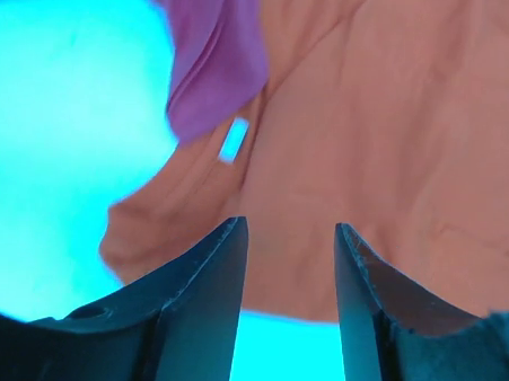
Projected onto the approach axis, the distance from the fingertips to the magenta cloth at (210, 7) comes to 0.156 meters.
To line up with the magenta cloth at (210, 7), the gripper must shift left.
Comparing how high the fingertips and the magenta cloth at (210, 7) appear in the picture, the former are lower.
